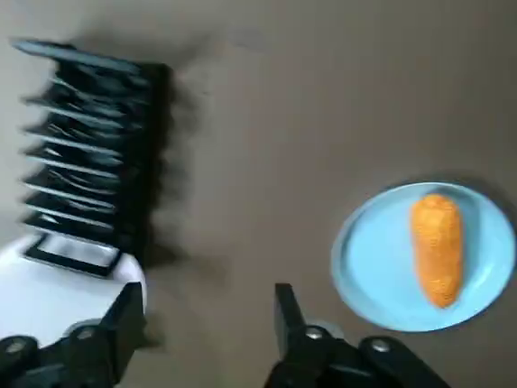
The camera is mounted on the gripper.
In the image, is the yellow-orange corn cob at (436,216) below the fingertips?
No.
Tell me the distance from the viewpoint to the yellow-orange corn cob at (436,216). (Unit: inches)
About 13.6 inches.
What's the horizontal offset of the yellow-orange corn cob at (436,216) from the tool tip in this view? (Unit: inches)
Right by 8.4 inches.
